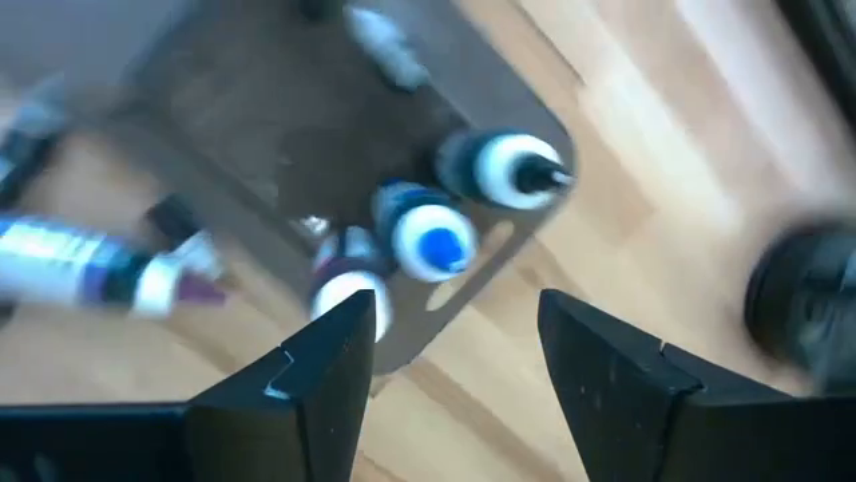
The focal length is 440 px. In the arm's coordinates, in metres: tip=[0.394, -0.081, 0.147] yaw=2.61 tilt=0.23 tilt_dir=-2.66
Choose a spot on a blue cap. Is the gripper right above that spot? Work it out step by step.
Blue cap: pixel (431, 243)
Going straight down, the gripper lands at: (432, 257)
Offset right in the picture ≈ 0.000 m
Offset up in the picture ≈ 0.006 m
Picture right, in the arm's axes = (cos(yaw), sin(yaw)) = (cos(2.61), sin(2.61)) = (-0.862, 0.507)
Picture up, in the arm's axes = (-sin(yaw), cos(yaw)) = (-0.507, -0.862)
Move = offset right * picture right + offset up * picture up = 0.000 * (-0.862, 0.507) + 0.006 * (-0.507, -0.862) = (-0.003, -0.005) m
Goal = tip + move = (0.394, -0.081) + (-0.003, -0.005) = (0.391, -0.086) m
Length of the move = sqrt((-0.003)^2 + (-0.005)^2) = 0.006 m
Lined up (within 0.02 m)? 0.006 < 0.02, so yes
